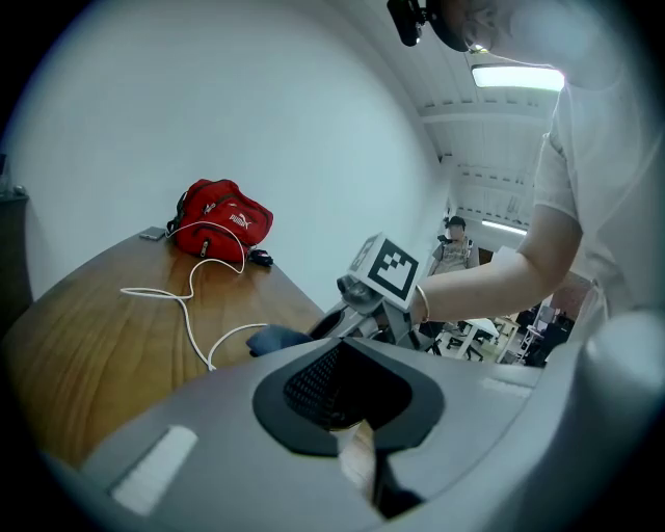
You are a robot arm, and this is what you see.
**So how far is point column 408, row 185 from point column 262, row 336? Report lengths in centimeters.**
196.8 centimeters

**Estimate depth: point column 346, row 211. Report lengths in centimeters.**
114.5 centimeters

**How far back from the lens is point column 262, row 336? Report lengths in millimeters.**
149 millimeters

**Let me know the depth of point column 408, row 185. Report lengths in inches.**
62.8 inches

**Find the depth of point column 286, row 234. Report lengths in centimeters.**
90.6 centimeters

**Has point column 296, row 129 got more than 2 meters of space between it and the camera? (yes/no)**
no

